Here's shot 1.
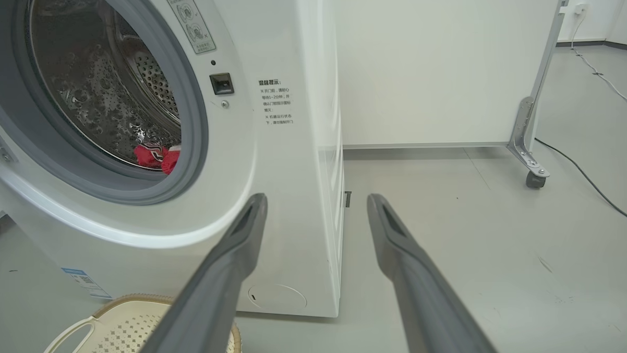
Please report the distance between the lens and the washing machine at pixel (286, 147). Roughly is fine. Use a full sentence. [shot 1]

Along the camera's viewing axis, the washing machine at pixel (286, 147) is 0.28m out.

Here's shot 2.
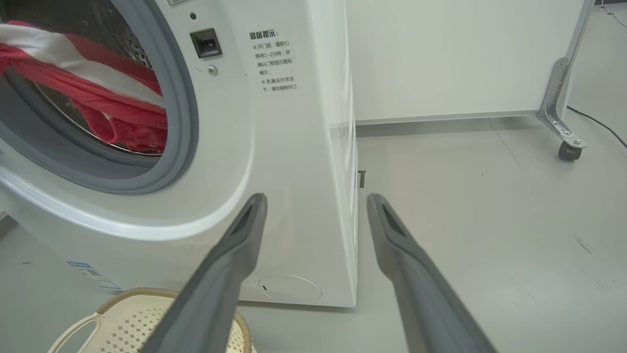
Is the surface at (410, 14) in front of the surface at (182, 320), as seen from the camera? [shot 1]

No.

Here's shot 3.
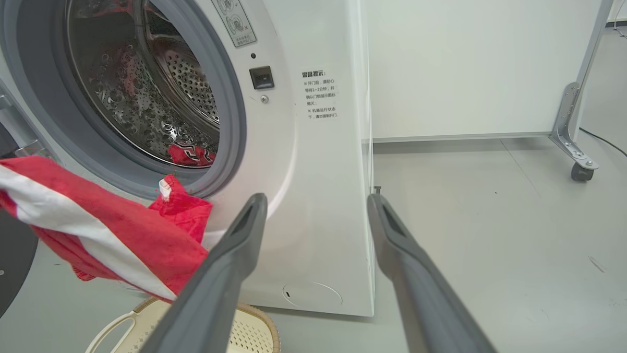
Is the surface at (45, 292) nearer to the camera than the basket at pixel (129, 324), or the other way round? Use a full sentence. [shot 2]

For the basket at pixel (129, 324) versus the surface at (45, 292), closer to the camera is the basket at pixel (129, 324).

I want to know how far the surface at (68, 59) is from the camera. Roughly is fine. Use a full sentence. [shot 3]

The distance from the camera to the surface at (68, 59) is 0.36m.

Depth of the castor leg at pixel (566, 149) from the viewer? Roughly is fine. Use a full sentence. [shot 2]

The castor leg at pixel (566, 149) has a depth from the camera of 0.69m.

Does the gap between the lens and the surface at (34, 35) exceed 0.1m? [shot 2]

Yes.

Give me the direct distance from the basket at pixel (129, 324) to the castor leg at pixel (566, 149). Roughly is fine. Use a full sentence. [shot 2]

The basket at pixel (129, 324) and the castor leg at pixel (566, 149) are 1.08m apart.

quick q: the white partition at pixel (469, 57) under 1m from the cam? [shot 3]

Yes.

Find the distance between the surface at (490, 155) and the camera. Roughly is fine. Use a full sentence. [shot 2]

The surface at (490, 155) sits 0.77m from the camera.

